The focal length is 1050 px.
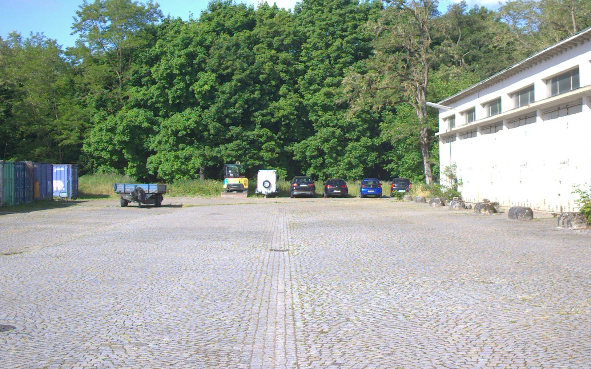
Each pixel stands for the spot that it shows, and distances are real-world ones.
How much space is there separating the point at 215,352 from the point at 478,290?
208 inches

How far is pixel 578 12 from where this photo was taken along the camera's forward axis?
2669 inches

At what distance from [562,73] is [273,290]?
24.1 meters

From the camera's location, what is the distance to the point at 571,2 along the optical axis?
221 feet

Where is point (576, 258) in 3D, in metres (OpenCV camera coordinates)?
(4.94, 1.35, 18.44)

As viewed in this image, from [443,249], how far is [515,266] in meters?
4.82

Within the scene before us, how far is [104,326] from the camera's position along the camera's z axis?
445 inches

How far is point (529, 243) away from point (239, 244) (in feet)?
24.3

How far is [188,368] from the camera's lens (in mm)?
8667

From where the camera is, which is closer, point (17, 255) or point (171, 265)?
point (171, 265)

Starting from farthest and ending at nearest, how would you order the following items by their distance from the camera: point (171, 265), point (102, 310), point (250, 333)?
point (171, 265) → point (102, 310) → point (250, 333)

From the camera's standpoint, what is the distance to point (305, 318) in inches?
469

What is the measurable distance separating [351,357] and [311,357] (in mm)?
349

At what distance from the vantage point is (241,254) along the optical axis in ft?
75.6

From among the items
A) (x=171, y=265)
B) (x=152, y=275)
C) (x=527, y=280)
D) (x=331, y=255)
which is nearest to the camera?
(x=527, y=280)

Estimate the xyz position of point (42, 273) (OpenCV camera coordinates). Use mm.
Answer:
(-4365, 1612, 18377)

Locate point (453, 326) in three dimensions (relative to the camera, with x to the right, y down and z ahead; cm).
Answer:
(163, 147, 1074)

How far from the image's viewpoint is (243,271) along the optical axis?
60.9 ft

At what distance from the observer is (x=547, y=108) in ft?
127

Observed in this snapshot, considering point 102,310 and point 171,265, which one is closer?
point 102,310

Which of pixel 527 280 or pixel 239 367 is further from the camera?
pixel 527 280

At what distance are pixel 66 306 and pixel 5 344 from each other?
3.22m

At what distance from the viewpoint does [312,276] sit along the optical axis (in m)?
17.2
